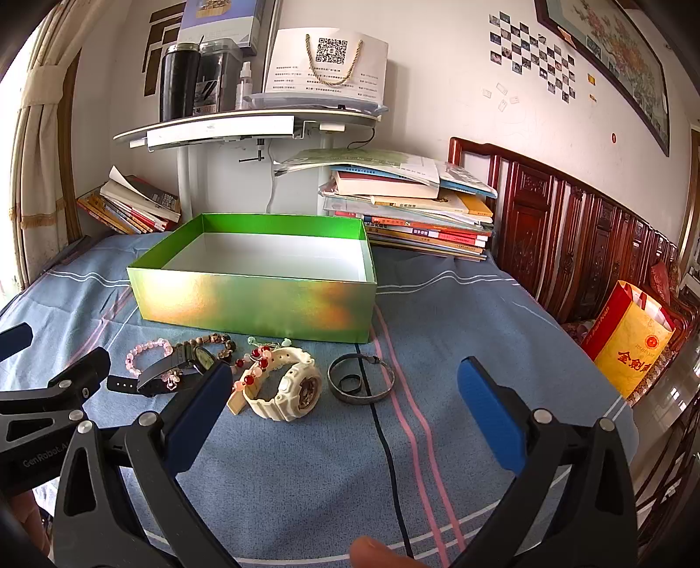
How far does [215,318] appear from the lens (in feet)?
0.853

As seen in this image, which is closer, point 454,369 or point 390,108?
point 454,369

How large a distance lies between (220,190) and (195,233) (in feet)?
0.978

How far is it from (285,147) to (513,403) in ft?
2.212

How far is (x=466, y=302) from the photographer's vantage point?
0.359 metres

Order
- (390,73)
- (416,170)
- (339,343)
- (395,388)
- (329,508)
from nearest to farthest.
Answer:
(329,508), (395,388), (339,343), (416,170), (390,73)

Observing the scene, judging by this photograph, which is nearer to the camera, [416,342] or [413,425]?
[413,425]

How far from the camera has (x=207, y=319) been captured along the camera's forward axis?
261 mm

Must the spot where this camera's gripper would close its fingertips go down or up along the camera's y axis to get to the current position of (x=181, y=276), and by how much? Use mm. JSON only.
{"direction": "up", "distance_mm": 44}

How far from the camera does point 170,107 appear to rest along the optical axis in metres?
0.320

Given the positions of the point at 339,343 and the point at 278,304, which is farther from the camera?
the point at 339,343

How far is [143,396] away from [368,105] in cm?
48.5

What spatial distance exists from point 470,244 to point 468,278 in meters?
0.094

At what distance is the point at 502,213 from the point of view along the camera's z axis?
2.332ft

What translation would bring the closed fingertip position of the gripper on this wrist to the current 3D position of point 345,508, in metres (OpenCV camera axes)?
(-0.002, 0.109, 0.001)

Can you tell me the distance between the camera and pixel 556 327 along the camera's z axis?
0.319 meters

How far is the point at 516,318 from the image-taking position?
1.094 feet

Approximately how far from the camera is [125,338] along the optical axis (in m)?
0.233

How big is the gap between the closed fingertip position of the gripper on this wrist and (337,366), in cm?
12.8

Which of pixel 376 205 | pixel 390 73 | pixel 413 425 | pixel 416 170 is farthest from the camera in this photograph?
pixel 390 73

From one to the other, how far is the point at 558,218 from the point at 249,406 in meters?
1.052

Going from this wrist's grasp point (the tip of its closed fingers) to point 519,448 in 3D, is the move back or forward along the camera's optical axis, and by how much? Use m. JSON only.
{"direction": "back", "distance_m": 0.075}

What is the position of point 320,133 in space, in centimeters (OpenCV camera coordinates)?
(-5.8, -33.9, 54.1)

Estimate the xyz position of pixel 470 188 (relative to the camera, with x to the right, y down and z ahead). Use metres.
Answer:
(0.211, -0.162, 0.401)

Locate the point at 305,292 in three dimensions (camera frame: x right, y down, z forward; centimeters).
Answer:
(-3.7, 0.7, 24.3)

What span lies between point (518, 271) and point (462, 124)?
0.512 meters

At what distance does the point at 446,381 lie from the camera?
236 mm
